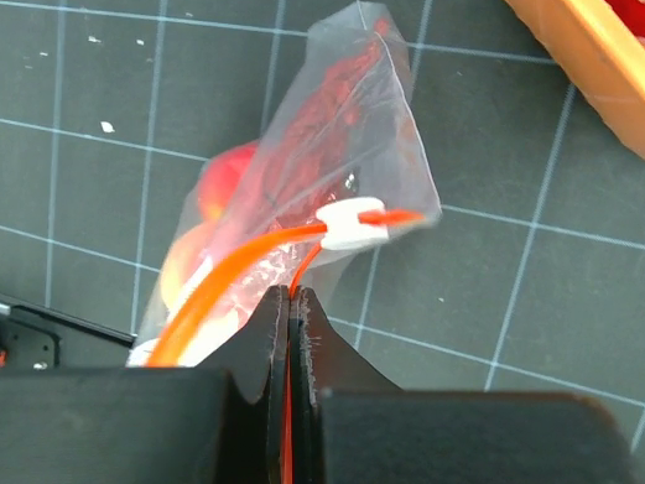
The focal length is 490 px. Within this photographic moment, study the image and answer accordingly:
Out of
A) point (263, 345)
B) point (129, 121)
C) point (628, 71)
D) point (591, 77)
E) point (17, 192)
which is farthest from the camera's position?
point (17, 192)

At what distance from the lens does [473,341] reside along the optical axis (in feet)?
1.23

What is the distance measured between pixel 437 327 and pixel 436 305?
1.8 centimetres

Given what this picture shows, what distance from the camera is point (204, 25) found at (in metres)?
0.39

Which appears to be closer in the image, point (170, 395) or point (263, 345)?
point (170, 395)

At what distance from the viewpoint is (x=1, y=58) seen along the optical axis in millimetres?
445

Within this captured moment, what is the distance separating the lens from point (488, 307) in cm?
36.6

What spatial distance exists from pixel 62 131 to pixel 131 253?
0.433 ft

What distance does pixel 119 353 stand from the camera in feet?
1.53

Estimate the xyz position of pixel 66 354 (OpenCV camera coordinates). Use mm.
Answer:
(-263, 116, 484)

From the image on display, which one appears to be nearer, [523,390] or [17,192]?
[523,390]

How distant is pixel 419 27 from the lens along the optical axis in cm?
34.4

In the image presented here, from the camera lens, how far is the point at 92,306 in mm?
467

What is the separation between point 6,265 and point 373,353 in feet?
1.27

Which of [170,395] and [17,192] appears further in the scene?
[17,192]

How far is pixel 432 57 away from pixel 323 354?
0.31m

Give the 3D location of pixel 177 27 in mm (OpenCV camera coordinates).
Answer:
(-120, -177, 392)

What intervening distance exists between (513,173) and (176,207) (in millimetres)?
274

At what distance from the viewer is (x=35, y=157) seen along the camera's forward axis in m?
0.46

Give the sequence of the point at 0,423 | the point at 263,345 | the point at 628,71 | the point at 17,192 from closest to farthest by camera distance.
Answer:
the point at 0,423 → the point at 263,345 → the point at 628,71 → the point at 17,192

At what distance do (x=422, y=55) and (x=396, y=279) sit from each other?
16.6cm

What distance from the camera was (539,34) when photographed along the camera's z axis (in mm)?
299

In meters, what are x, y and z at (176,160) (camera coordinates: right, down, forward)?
(-0.127, -0.071, 0.414)
